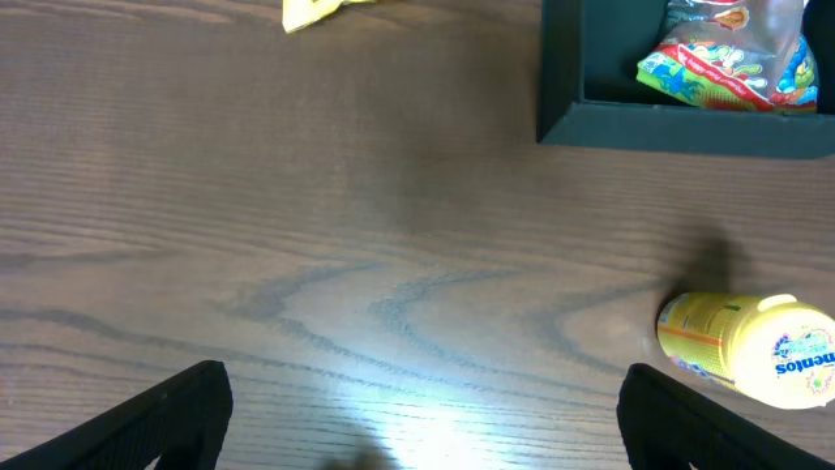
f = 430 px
Question: To approach the gummy packet at 732,60 from its side facing toward the gripper, should you come in from the right or left, in the camera's view?
Answer: Left.

Question: From the camera's view, which side of the gummy packet at 732,60, right or left, is nearer to the gripper?
Answer: Left.

